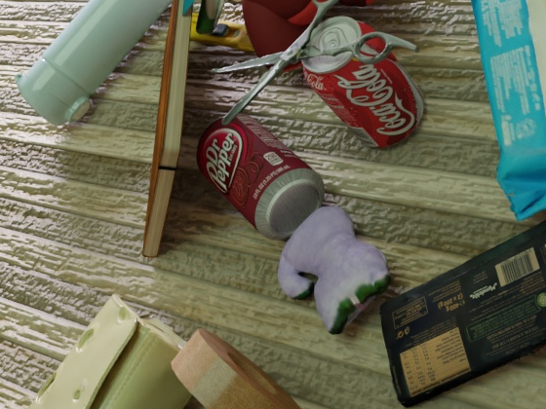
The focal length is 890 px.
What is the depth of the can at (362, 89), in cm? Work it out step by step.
Edges: (315, 28), (411, 133)
Actual size: about 11.0 cm
Size in pixels = sqrt((411 - 315)^2 + (133 - 28)^2) = 142 px
Depth = focal length * actual size / size in pixels = 890 * 11.0 / 142 = 68.9 cm
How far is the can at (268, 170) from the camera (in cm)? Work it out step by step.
Edges: (210, 124), (305, 219)
Actual size: about 10.8 cm
Size in pixels = sqrt((305 - 210)^2 + (219 - 124)^2) = 134 px
Depth = focal length * actual size / size in pixels = 890 * 10.8 / 134 = 71.7 cm
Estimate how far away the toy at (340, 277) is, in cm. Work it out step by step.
Edges: (295, 229), (366, 302)
Actual size: about 7.4 cm
Size in pixels = sqrt((366 - 295)^2 + (302 - 229)^2) = 102 px
Depth = focal length * actual size / size in pixels = 890 * 7.4 / 102 = 64.6 cm
